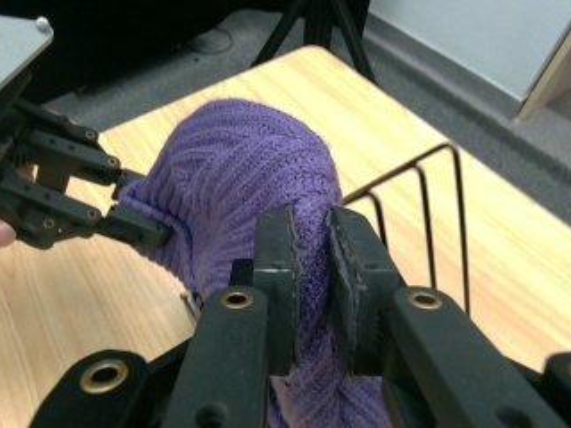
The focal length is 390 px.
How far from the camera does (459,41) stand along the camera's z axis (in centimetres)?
135.5

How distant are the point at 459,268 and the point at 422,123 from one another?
0.644 ft

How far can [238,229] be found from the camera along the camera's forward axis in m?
0.13

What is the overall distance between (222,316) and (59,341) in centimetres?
33.2

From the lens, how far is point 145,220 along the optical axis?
8.77 inches

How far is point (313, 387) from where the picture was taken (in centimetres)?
9.7

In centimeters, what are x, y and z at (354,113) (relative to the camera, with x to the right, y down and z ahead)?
(8.5, -12.6, 48.6)

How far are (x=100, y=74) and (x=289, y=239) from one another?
1483mm

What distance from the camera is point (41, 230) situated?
19.1 centimetres

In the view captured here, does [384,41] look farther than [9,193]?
Yes

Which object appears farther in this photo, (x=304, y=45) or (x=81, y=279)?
(x=304, y=45)

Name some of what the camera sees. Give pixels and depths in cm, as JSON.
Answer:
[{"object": "hat", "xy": [239, 170], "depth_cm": 12.8}]

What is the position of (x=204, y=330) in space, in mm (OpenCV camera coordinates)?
(-13, 19, 61)

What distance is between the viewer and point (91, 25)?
1195mm

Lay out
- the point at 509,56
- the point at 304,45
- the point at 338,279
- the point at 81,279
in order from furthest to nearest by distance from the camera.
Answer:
the point at 304,45 > the point at 509,56 > the point at 81,279 > the point at 338,279

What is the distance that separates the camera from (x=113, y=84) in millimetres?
1476

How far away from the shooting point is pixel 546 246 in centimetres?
37.9

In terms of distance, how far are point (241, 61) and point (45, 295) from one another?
1.40 m
